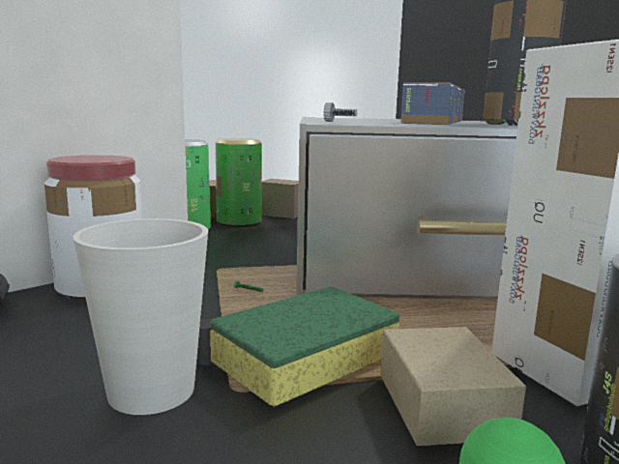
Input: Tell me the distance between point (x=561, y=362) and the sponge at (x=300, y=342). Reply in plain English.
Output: Looks like 15.7 cm.
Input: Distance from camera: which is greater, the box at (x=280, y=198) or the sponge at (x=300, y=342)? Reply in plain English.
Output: The box is further.
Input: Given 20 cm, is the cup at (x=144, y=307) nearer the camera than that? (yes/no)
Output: no
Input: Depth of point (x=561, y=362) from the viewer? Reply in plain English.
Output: About 31.0 cm.
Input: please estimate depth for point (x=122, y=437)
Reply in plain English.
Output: Looks like 27.0 cm.
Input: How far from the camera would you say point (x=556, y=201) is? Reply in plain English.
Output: Depth: 30.5 cm.
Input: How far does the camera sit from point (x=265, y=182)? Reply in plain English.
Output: It's about 80.4 cm away.
